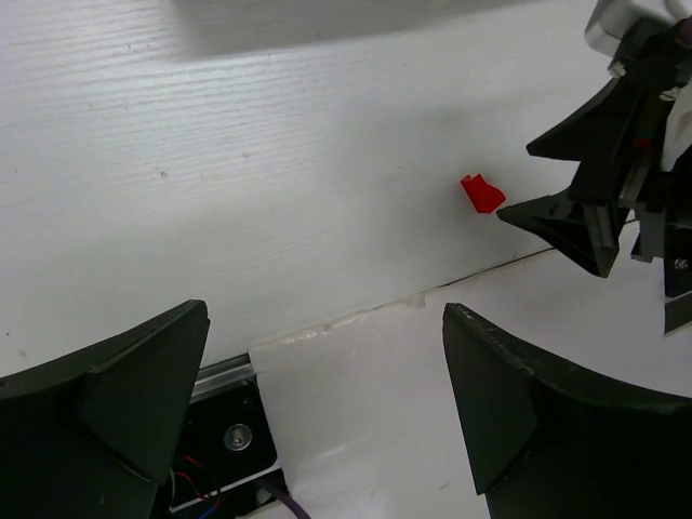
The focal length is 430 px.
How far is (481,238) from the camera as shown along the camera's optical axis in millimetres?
354

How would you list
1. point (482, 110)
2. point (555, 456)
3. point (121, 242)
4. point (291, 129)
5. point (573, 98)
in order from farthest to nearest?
1. point (573, 98)
2. point (482, 110)
3. point (291, 129)
4. point (121, 242)
5. point (555, 456)

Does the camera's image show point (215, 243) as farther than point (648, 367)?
No

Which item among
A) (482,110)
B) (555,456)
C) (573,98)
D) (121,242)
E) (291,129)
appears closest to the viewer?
(555,456)

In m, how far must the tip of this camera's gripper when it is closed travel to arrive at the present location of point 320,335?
0.172

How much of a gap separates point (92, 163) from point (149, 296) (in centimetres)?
9.0

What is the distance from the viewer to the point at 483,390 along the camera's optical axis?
0.108m

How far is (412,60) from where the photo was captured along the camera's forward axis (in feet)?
1.031

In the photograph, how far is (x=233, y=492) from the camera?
0.312 metres

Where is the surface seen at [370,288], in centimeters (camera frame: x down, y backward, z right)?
(1.9, -32.8, 2.5)

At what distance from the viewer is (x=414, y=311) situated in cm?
33.9

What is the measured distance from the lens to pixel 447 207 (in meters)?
0.340

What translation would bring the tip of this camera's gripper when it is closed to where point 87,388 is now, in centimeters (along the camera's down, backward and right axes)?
(0.7, 6.8, -4.3)

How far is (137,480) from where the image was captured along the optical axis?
101mm

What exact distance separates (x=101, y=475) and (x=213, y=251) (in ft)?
0.694

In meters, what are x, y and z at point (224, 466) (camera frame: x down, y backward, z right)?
(0.147, -0.305, -0.082)

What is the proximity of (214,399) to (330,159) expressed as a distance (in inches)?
7.44

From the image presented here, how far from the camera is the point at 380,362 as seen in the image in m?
0.335

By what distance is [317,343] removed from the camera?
12.48 inches

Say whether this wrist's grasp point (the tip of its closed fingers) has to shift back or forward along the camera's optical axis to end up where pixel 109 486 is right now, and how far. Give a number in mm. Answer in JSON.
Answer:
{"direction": "back", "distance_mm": 60}

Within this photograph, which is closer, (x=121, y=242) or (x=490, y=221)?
(x=121, y=242)

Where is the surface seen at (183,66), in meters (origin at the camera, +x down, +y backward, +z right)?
(-0.125, -0.267, -0.098)

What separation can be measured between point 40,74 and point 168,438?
0.784 ft

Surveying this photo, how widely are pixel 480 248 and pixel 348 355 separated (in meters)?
0.142

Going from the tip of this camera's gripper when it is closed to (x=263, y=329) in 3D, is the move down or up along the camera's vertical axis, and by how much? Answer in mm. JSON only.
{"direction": "down", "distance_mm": 31}

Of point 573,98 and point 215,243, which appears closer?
point 215,243

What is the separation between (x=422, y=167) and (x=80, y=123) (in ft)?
0.766
